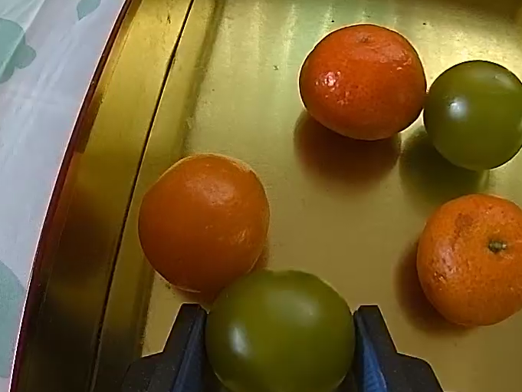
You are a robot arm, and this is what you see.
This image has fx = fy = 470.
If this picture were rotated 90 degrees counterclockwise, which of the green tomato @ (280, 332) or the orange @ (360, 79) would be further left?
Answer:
the orange
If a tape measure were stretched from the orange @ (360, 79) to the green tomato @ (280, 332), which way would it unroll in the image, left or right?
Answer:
left
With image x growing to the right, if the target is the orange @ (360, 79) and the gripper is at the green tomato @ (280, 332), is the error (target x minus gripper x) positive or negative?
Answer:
positive
